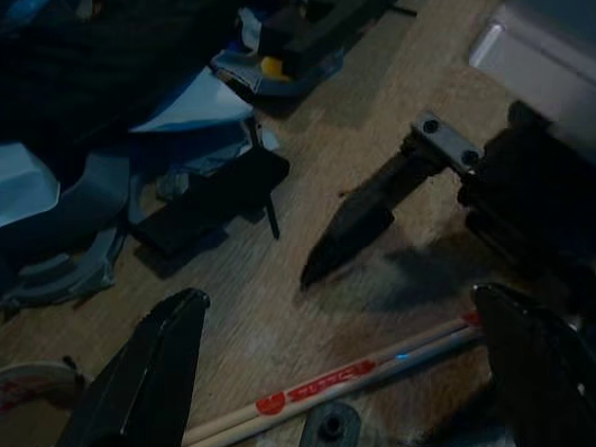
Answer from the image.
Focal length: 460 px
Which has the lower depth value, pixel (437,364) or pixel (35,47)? pixel (437,364)
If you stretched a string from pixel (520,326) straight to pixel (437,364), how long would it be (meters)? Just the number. 0.112
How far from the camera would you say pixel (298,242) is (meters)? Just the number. 0.232
